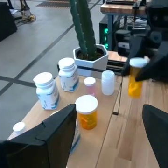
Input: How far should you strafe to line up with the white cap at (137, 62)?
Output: Right 4.7 centimeters.
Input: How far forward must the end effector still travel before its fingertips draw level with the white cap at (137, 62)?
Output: 13.0 centimeters.
